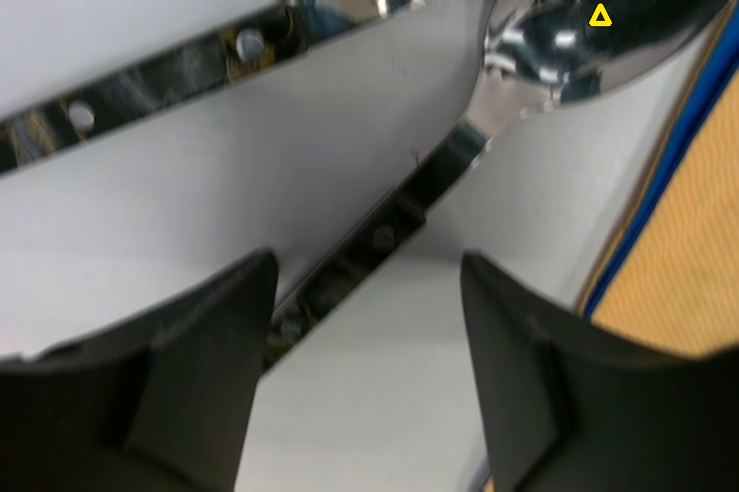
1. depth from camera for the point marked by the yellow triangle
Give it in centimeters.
about 10.3 centimetres
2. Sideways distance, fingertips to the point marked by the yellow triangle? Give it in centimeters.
5.2 centimetres right
